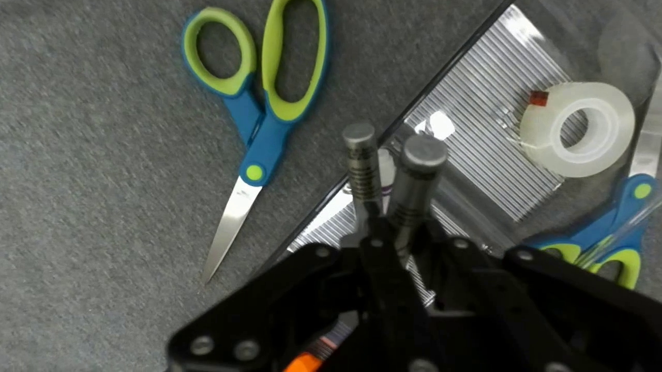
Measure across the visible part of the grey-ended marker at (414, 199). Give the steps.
Actual span ≈ 1.5 cm
Edges: (391, 192), (429, 205)
Span in the image = √((429 − 391)² + (205 − 192)²) = 40 px
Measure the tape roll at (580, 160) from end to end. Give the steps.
Actual span ≈ 5.8 cm
Edges: (577, 82), (577, 176)
Span in the image = 176 − 82 = 94 px
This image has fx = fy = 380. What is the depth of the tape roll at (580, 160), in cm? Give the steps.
Distance from the camera = focal length × actual span / span in the image = 380 × 5.8 / 94 = 23.4 cm
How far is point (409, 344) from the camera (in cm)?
7.4
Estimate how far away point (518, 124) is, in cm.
24.8
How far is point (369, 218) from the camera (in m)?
0.150
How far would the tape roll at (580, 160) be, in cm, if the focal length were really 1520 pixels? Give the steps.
Distance from the camera = focal length × actual span / span in the image = 1520 × 5.8 / 94 = 93.8 cm
